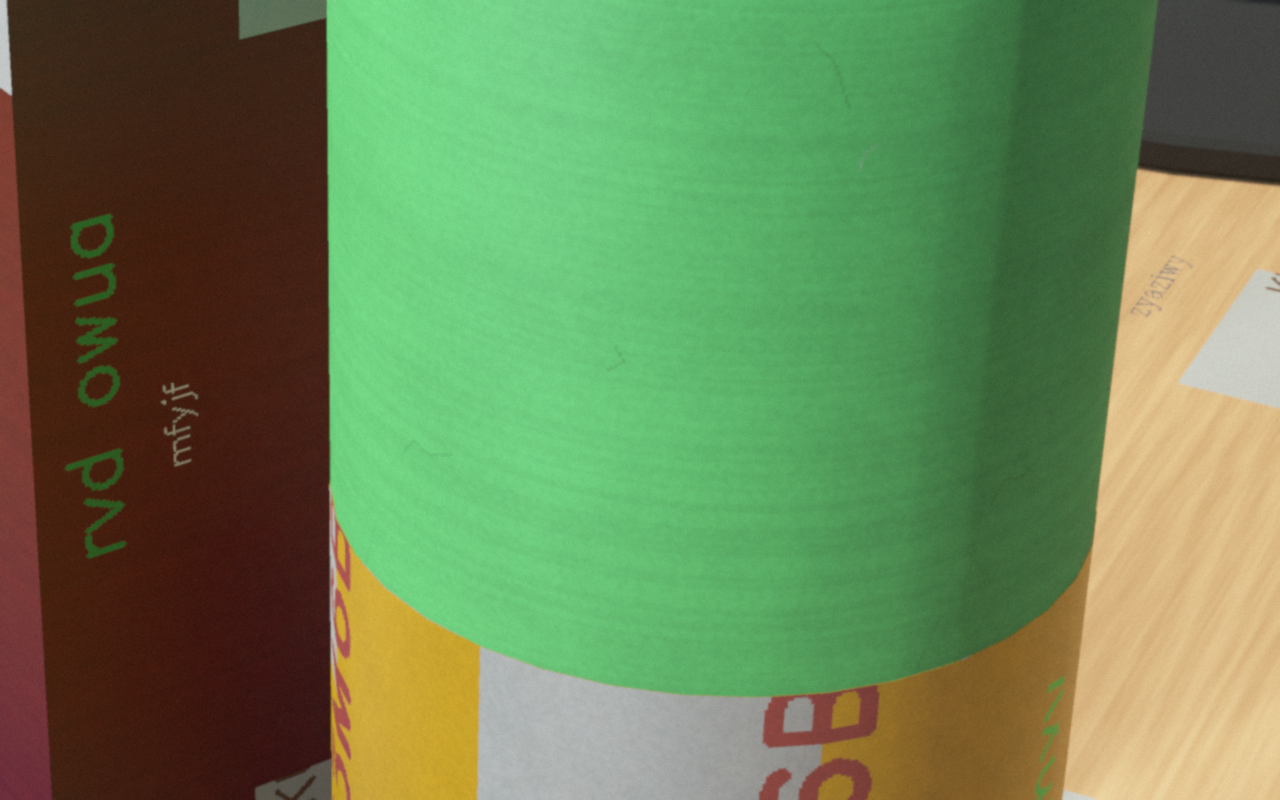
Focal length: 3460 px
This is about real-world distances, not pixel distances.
Straight-line distance, the point at column 155, row 399 to the point at column 719, row 235: 13 cm.
Measured point to point, the point at column 274, row 285 and the point at column 659, row 101 are 13 cm apart.
Seen from the camera, the point at column 274, row 285 lies at a depth of 45 cm.
The camera sees the point at column 155, row 399 at a depth of 44 cm.
Relative to the camera, the point at column 316, row 299 sits at a depth of 45 cm.
